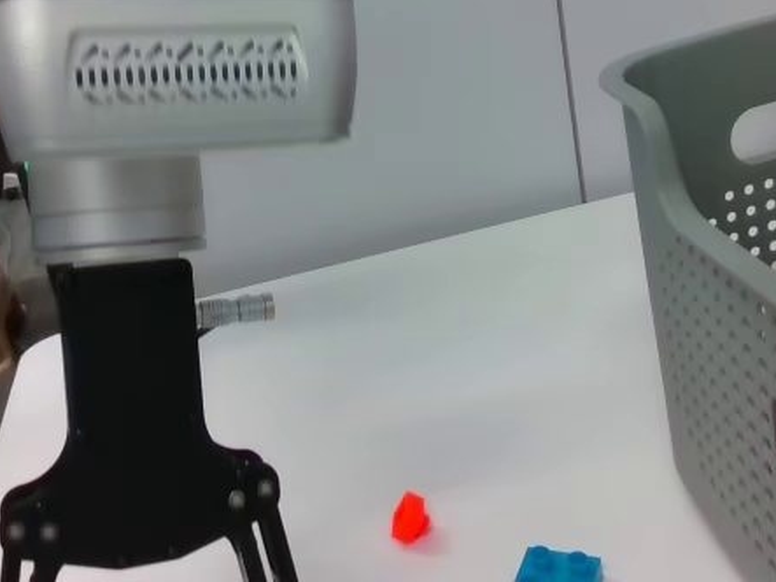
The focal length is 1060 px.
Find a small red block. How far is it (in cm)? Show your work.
Pixel: (410, 519)
Opposite edges: (401, 542), (423, 498)
Span in pixels = sqrt((423 - 401)**2 + (542 - 498)**2) = 49 px
True span ~ 2.1 cm
Depth = focal length * true span / span in pixels = 1060 * 2.1 / 49 = 45.4 cm
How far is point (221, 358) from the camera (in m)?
0.68
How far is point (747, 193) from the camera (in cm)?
48.3
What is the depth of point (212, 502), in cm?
36.8
